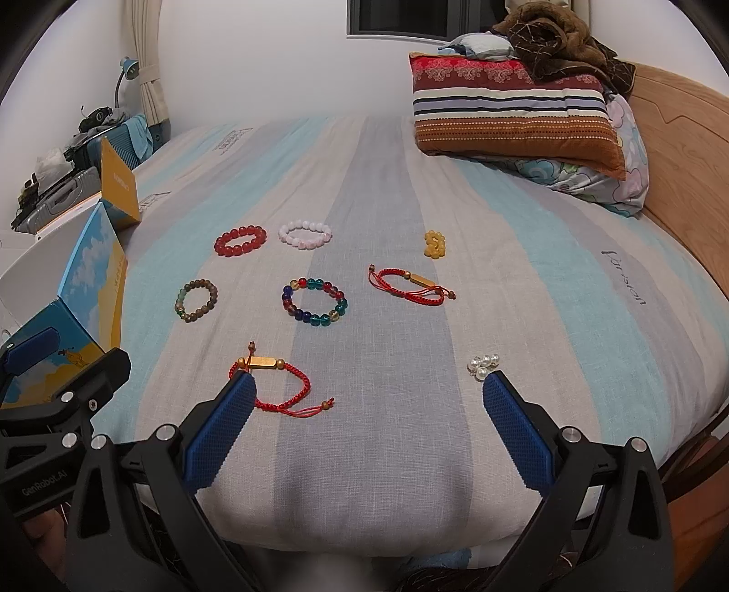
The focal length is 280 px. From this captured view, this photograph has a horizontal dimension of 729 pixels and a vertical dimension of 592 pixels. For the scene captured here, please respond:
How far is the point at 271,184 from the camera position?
1.820 feet

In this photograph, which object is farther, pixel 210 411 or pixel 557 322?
pixel 557 322

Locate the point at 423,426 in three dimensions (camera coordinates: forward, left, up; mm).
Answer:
(198, -39, -100)

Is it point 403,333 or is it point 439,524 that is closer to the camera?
point 439,524

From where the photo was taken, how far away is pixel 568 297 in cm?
29.7

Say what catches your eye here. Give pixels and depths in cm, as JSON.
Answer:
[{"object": "bed", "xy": [387, 456], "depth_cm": 18.1}]

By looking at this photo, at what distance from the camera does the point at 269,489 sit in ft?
0.507

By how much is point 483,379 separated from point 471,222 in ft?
0.959

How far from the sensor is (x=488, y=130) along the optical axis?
0.642 meters

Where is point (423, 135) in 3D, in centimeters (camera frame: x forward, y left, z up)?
(75.8, -15.7, 49.9)

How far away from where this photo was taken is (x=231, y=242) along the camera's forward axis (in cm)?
37.4

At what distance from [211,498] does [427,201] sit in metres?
0.519

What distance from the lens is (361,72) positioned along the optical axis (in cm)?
92.0

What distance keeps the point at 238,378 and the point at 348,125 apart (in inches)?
43.31

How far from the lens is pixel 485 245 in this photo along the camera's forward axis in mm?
378

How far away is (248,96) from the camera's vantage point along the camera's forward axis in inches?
37.93

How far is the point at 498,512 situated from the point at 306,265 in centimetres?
31.9

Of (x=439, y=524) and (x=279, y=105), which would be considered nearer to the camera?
(x=439, y=524)
